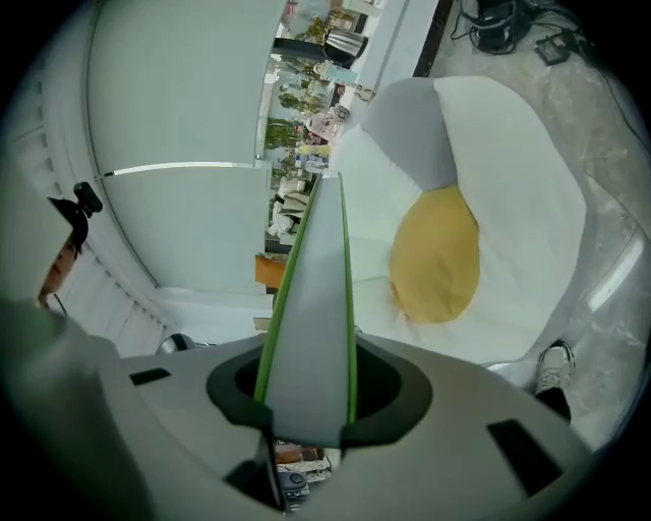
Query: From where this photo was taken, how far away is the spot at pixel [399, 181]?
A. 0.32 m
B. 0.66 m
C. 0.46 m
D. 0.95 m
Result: C
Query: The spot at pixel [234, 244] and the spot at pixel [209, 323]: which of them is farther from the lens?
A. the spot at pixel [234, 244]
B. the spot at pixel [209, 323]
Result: B
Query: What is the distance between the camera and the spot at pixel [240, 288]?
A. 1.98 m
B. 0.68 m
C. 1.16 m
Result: A
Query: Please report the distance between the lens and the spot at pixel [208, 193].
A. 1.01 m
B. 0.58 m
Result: A
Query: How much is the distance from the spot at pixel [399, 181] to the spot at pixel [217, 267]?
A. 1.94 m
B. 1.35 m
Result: A
